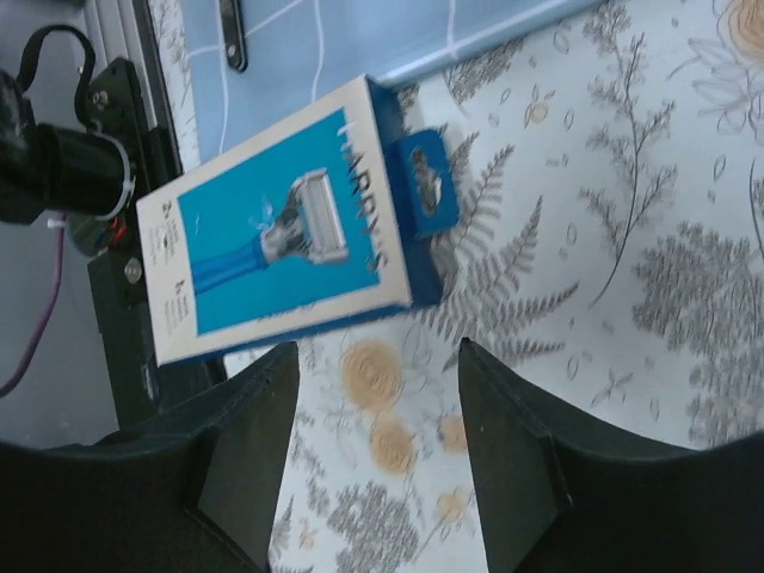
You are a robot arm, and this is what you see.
How wide should I open the fingers to get around the razor box at (295,235) in millimeters? Return JSON.
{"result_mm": 115}

So how far away from us is the razor box at (295,235) in this picture in millimeters? Return JSON.
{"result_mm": 247}

